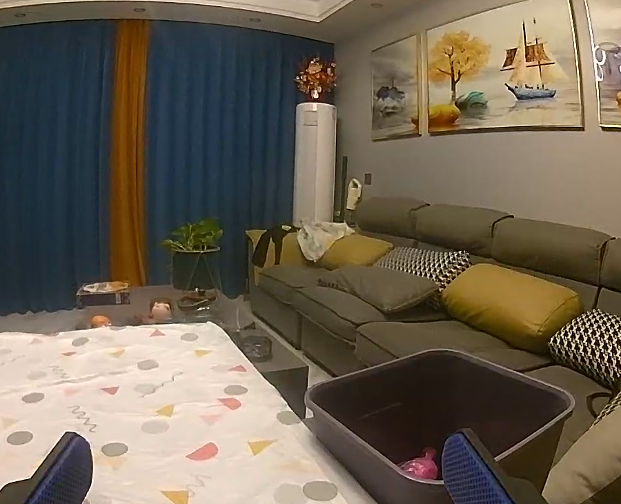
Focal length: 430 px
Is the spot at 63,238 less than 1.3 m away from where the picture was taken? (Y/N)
N
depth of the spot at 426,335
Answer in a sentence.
I'd estimate 1.7 m.
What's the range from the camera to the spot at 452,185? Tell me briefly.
Estimated at 2.6 m.
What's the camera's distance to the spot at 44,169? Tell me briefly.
Approximately 2.8 m.
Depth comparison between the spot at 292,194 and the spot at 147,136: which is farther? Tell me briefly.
Looks like the spot at 292,194.
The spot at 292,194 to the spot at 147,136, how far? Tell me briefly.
About 1.4 m apart.
